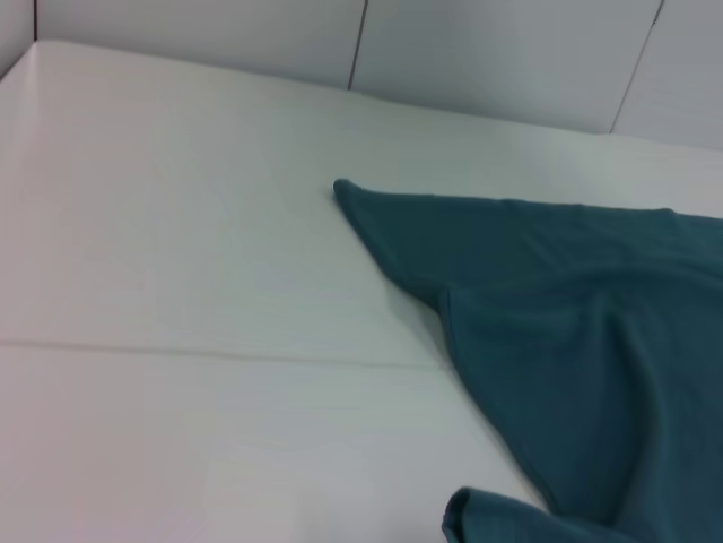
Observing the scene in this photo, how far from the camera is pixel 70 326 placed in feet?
1.217

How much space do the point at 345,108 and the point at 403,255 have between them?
37.8cm

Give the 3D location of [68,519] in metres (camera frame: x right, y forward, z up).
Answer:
(-0.110, 0.269, -0.094)

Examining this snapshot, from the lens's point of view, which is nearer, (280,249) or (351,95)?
(280,249)

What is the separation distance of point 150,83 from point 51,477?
583mm

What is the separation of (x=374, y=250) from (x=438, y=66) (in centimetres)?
48.1

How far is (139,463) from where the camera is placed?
30.0cm

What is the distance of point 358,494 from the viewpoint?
0.309 meters

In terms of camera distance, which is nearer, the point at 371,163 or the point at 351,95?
the point at 371,163

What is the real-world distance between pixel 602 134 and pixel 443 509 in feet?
2.654

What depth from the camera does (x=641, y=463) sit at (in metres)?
0.357

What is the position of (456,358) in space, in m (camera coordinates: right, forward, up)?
(0.062, 0.418, -0.050)

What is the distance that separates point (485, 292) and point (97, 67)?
1.781 feet

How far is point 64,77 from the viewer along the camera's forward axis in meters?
0.733

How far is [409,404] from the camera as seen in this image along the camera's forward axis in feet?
1.219

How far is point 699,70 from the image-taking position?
967 millimetres

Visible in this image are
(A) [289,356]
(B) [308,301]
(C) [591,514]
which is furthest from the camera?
(B) [308,301]

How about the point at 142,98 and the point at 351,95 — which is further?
the point at 351,95

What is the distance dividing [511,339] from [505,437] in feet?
0.323

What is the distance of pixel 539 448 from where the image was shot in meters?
0.355

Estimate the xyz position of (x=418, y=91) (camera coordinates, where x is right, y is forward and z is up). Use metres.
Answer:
(0.087, 0.928, 0.249)

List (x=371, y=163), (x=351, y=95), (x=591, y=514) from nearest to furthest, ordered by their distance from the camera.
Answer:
1. (x=591, y=514)
2. (x=371, y=163)
3. (x=351, y=95)

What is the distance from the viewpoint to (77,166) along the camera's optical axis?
0.547 metres
